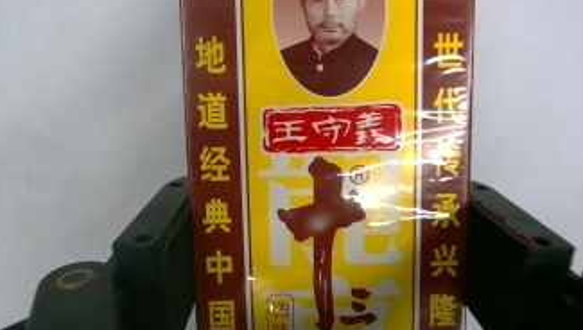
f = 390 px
[INFO] yellow box pixel: column 325, row 187
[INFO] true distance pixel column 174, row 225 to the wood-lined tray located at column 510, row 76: Can't see any wood-lined tray
[INFO] camera-to-pixel column 212, row 275 distance: 7.4cm
